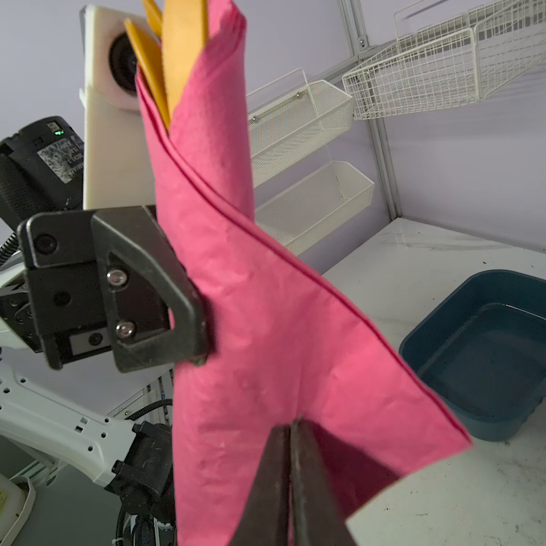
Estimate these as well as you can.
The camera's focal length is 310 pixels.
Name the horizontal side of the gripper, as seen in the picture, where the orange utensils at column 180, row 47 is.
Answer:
left
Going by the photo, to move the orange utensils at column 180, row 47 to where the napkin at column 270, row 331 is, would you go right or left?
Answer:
right
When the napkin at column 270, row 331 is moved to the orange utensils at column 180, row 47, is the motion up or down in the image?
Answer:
up
